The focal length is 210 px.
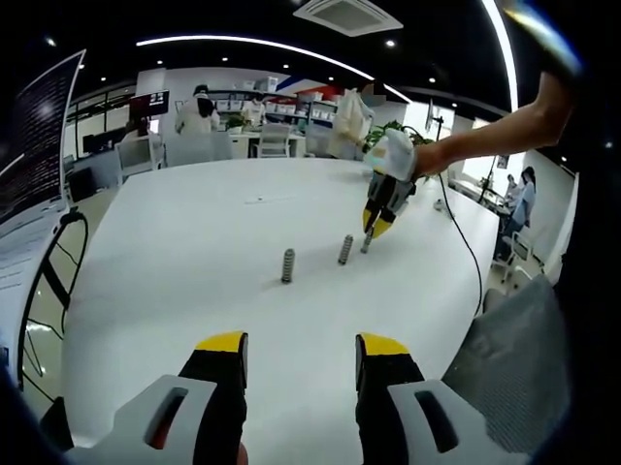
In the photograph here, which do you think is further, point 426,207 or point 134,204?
point 426,207

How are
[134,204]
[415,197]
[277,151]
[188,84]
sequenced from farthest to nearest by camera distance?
[188,84], [277,151], [415,197], [134,204]

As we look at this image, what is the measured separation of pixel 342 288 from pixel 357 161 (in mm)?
1501

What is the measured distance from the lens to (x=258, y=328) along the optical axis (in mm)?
237

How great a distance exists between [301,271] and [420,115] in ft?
21.360

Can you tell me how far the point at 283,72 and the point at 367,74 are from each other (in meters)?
2.291

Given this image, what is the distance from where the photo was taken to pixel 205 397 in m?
0.048

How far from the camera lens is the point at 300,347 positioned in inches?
8.82

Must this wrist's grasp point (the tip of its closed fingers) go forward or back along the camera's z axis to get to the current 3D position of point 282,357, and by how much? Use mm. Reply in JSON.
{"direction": "forward", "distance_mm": 93}

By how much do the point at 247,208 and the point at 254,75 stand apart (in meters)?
5.743

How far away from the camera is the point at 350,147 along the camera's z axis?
156.2cm

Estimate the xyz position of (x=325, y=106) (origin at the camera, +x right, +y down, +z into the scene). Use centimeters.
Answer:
(56.3, -372.8, 474.1)

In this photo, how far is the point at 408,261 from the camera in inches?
16.27

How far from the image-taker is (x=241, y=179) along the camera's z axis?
2.394 ft

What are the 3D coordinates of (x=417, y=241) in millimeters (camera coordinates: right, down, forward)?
(306, 1, 499)

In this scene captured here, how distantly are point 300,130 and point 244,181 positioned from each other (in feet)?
11.795

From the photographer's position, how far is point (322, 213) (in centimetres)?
55.6

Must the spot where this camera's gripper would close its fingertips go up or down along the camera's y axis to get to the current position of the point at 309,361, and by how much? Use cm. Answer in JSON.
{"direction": "down", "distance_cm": 8.1}

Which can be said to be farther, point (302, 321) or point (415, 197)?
point (415, 197)

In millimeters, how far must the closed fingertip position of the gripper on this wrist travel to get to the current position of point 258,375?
124

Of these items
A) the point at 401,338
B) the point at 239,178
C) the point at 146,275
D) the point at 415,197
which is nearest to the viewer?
the point at 401,338

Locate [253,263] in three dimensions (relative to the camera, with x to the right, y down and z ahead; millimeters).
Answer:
(-88, 37, 343)

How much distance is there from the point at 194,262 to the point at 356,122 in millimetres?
1651

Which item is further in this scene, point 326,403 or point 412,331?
point 412,331

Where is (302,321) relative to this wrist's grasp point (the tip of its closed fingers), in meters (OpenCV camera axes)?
(-0.007, 0.047, 0.142)

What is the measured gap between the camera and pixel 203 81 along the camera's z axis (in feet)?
11.670

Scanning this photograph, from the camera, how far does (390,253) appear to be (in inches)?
16.93
